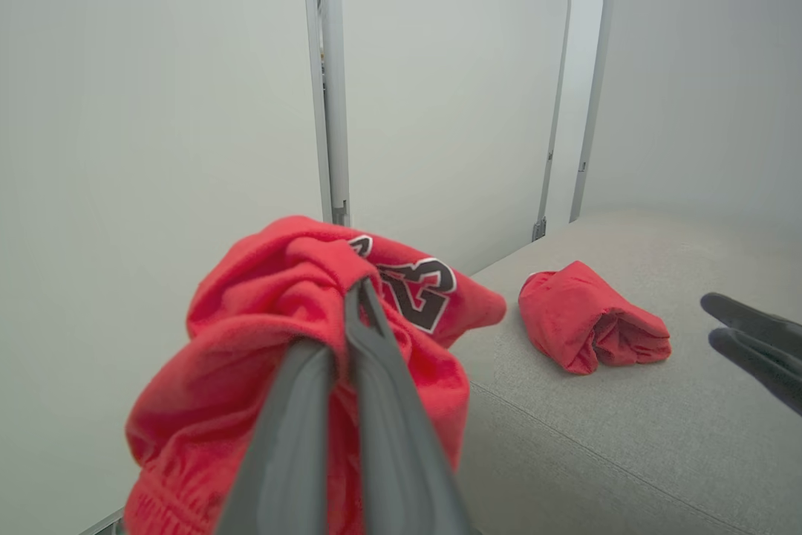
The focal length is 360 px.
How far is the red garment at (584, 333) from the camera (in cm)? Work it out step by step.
Actual size ≈ 11.3 cm
Edge pixels: (562, 366), (615, 292)
Size in pixels = √((615 − 562)² + (366 − 292)²) = 91 px
Distance = focal length × actual size / size in pixels = 360 × 11.3 / 91 = 44.7 cm
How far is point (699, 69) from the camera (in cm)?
96.0
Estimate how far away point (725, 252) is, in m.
0.770
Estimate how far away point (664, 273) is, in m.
0.685
